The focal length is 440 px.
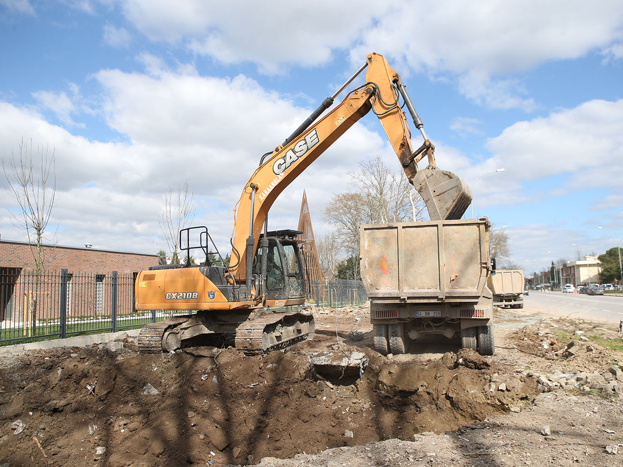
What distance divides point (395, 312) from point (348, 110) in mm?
4102

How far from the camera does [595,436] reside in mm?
4368

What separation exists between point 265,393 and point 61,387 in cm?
323

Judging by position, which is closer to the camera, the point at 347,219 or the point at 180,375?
the point at 180,375

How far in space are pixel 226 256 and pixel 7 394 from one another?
14.3 feet

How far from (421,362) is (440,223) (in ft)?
8.12

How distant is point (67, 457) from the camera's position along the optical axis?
16.4 ft

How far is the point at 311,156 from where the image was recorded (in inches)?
359

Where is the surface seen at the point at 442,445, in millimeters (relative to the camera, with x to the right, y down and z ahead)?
(1377, 2225, 4571)

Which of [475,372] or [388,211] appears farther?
[388,211]

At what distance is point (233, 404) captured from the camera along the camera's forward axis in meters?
6.29

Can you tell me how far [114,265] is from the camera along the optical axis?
83.8ft

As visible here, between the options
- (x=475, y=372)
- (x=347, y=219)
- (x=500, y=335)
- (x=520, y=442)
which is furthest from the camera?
(x=347, y=219)

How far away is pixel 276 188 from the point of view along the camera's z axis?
935cm

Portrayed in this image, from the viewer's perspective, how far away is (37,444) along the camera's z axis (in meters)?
5.19

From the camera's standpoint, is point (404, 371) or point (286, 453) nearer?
point (286, 453)

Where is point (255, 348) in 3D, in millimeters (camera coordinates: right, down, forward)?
(-1022, 2095, 8015)

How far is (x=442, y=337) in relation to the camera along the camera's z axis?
10.6 metres

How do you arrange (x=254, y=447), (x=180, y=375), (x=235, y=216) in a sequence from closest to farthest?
(x=254, y=447)
(x=180, y=375)
(x=235, y=216)

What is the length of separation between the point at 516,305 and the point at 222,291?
68.1 ft

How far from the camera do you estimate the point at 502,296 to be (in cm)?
2429

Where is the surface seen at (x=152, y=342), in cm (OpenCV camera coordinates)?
(-326, 223, 905)

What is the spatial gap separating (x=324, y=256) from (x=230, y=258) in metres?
42.9
